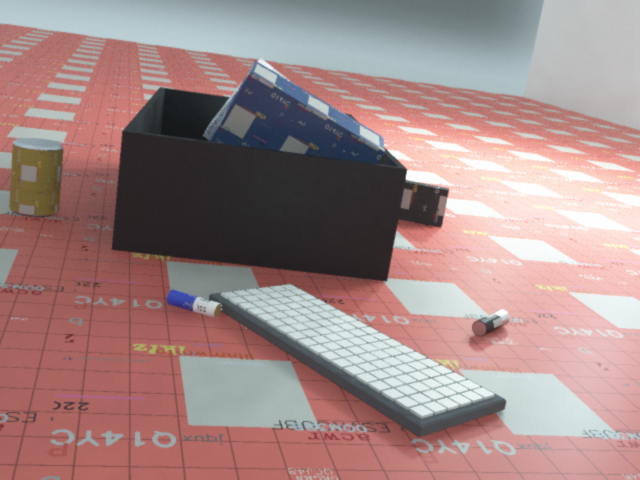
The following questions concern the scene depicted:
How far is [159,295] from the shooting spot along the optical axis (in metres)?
1.022

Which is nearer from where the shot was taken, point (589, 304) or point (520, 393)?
point (520, 393)

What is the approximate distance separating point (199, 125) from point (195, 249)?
59.6cm

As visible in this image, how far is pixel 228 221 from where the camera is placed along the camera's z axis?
1172mm

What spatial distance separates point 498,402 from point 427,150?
6.088 ft

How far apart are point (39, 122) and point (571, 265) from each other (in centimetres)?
132.8

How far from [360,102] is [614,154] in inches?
45.54

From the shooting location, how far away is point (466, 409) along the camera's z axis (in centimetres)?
80.9

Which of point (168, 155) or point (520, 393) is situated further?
point (168, 155)

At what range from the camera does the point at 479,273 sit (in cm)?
133.9

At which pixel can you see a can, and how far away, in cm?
(36, 177), 124.3 cm

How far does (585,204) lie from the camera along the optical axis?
6.942ft

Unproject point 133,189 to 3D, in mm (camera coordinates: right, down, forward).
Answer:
(-259, -70, 1146)

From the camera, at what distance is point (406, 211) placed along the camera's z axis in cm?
161.9

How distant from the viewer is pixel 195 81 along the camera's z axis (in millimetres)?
3617

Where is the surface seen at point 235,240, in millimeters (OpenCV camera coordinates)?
(-121, 1, 1180)

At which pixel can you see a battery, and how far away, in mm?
[194,303], 977 mm

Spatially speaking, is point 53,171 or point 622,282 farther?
point 622,282

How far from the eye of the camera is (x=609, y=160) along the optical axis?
3126 millimetres
